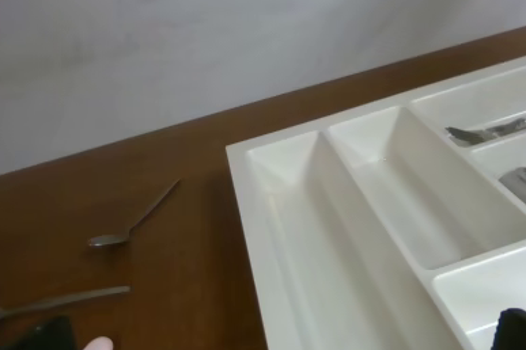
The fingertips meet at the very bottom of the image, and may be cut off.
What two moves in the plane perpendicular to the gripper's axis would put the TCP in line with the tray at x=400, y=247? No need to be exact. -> The gripper should go 3 inches right and 3 inches down.
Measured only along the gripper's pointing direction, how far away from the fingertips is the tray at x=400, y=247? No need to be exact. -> 6 inches in the pointing direction.
